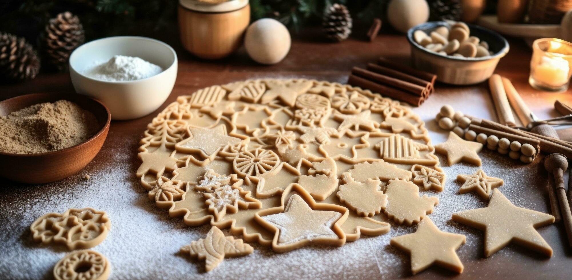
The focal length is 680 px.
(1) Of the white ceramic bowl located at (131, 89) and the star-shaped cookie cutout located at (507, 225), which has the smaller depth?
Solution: Pretty sure it's the star-shaped cookie cutout.
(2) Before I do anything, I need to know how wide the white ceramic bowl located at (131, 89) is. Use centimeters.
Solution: Something like 13.8 cm.
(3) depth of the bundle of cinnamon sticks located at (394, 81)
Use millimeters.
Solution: Around 965 mm.
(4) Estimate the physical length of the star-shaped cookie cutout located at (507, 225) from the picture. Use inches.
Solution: That's around 4.4 in.
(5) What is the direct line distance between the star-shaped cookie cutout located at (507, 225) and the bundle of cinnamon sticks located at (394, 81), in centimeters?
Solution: ~29.9 cm
